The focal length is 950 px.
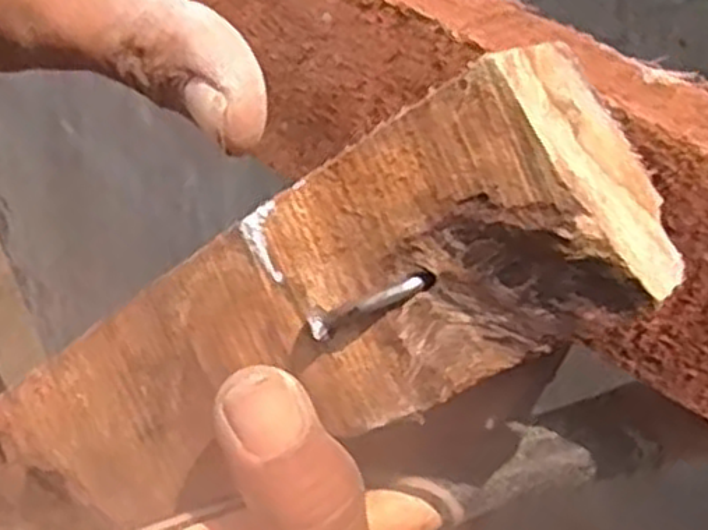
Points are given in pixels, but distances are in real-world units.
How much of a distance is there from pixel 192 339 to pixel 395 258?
0.065 meters

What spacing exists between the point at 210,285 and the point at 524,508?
599mm

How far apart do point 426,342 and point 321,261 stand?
2.9 cm

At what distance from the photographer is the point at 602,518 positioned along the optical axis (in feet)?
2.306

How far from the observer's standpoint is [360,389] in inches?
8.39

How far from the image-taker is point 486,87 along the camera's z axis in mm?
179

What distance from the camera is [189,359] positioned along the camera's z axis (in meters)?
0.241

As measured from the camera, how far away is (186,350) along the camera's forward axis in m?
0.240

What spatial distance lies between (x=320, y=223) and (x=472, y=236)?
35mm

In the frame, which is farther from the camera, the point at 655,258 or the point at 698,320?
the point at 698,320

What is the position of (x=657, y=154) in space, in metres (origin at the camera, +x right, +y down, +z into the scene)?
(0.065, -0.024, 0.206)

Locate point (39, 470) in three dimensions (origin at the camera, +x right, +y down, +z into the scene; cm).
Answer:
(-9.6, 6.3, 28.9)

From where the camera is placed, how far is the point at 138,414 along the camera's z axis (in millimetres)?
257

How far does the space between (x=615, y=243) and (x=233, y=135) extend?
8.2 cm

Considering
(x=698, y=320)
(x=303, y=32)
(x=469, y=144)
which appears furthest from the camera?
(x=303, y=32)

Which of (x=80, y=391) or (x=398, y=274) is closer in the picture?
(x=398, y=274)

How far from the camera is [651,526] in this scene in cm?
66.7

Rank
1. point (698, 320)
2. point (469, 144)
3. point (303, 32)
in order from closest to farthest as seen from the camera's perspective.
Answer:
point (469, 144) → point (698, 320) → point (303, 32)

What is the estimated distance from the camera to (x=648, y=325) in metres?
0.219

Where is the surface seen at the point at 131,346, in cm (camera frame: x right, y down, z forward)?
(-5.9, 2.2, 25.0)

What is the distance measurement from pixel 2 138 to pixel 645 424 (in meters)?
1.534

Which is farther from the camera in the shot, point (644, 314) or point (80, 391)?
point (80, 391)

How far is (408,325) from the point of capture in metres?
0.205
